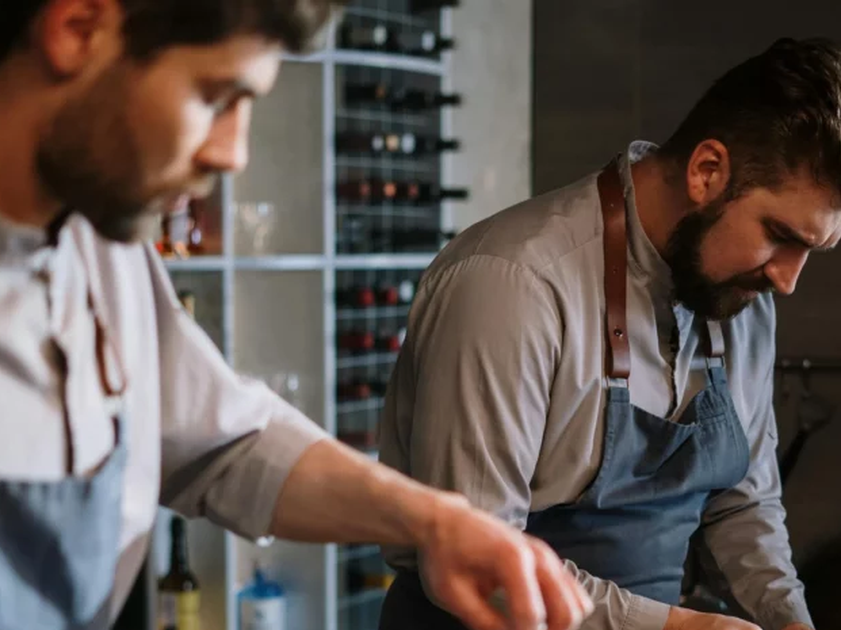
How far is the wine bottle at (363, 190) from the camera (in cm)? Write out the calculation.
Endpoints: (335, 190), (398, 190)
True size: about 16.3 cm
Size in the image = 398 - 335 = 63 px
Focal length: about 1480 px
Distance = focal length * true size / size in the image = 1480 * 16.3 / 63 = 382.9 cm
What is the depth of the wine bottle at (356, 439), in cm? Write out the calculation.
Endpoints: (336, 438), (376, 438)
True size: about 10.4 cm
Size in the image = 376 - 336 = 40 px
Distance = focal length * true size / size in the image = 1480 * 10.4 / 40 = 384.8 cm
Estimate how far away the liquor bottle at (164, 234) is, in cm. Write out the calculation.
Endpoints: (164, 216), (168, 257)
True size: about 9.6 cm
Size in the image = sqrt((168 - 164)^2 + (257 - 216)^2) = 41 px
Distance = focal length * true size / size in the image = 1480 * 9.6 / 41 = 346.5 cm
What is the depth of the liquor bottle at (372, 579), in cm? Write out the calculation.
Endpoints: (344, 582), (393, 576)
True size: about 13.7 cm
Size in the image = sqrt((393 - 344)^2 + (582 - 576)^2) = 49 px
Distance = focal length * true size / size in the image = 1480 * 13.7 / 49 = 413.8 cm
